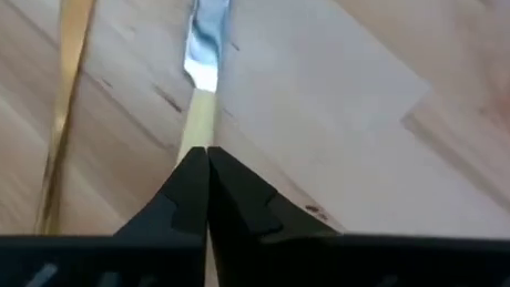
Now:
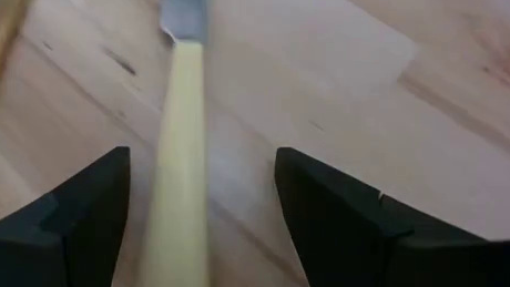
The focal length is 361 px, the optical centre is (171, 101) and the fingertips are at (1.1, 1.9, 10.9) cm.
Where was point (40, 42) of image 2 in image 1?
[100, 79]
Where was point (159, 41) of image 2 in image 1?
[189, 83]
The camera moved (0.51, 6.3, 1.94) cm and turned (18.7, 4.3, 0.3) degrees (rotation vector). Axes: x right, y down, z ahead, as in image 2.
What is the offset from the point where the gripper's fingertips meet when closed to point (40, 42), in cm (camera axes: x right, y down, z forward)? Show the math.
In image 1: (100, 79)
Lens distortion: small
Corrected for the turn = (100, 79) rotated by (-18.7, -4.3, -0.3) degrees = (68, 200)
Disparity in y = 200 - 42 = 158 px
Pixels from centre = 200 - 101 = 99 px
Depth = (focal length * move down - pixels from centre * move ahead) / disparity = (361 * 6.3 - 99 * 1.94) / 158 = (2274.3 - 192.06) / 158 = 2082.24 / 158 = 13.2 cm
Right of the camera = (x - centre x) * depth / focal length = (40 - 171) * 13.2 / 361 = -4.8 cm
Down from the camera = (y - centre y) * depth / focal length = (42 - 101) * 13.2 / 361 = -2.2 cm
From the fingertips = (right, down, depth) - fingertips = (-4.8, -2.2, 13.2) - (1.1, 1.9, 10.9) = (-5.9, -4.1, 2.3) cm
Is that point where the fingertips would close? no
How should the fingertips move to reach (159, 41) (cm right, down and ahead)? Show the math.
In image 1: (189, 83)
Lens distortion: small
Corrected for the turn = (189, 83) rotated by (-18.7, -4.3, -0.3) degrees = (162, 203)
Disparity in y = 203 - 41 = 162 px
Pixels from centre = 203 - 101 = 102 px
Depth = (focal length * move down - pixels from centre * move ahead) / disparity = (361 * 6.3 - 102 * 1.94) / 162 = (2274.3 - 197.88) / 162 = 2076.42 / 162 = 12.8 cm
Right of the camera = (x - centre x) * depth / focal length = (159 - 171) * 12.8 / 361 = -0.4 cm
Down from the camera = (y - centre y) * depth / focal length = (41 - 101) * 12.8 / 361 = -2.1 cm
From the fingertips = (right, down, depth) - fingertips = (-0.4, -2.1, 12.8) - (1.1, 1.9, 10.9) = (-1.5, -4.0, 1.9) cm
Is that point where the fingertips would close? no
